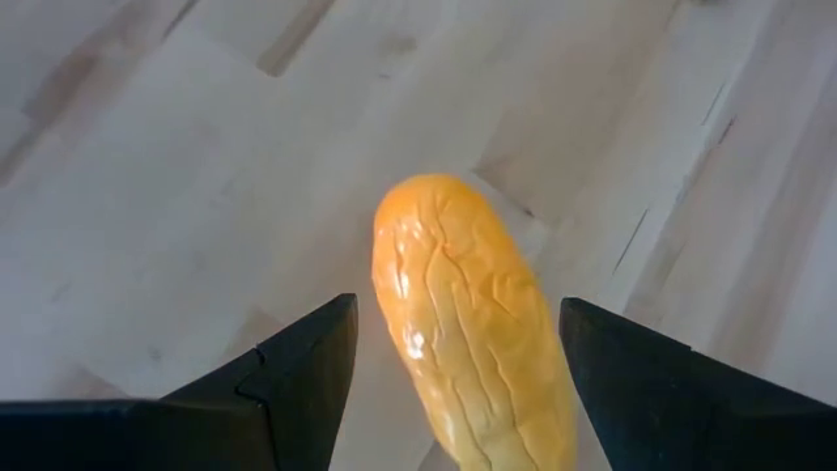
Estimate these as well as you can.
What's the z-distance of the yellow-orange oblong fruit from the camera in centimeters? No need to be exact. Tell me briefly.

12 cm.

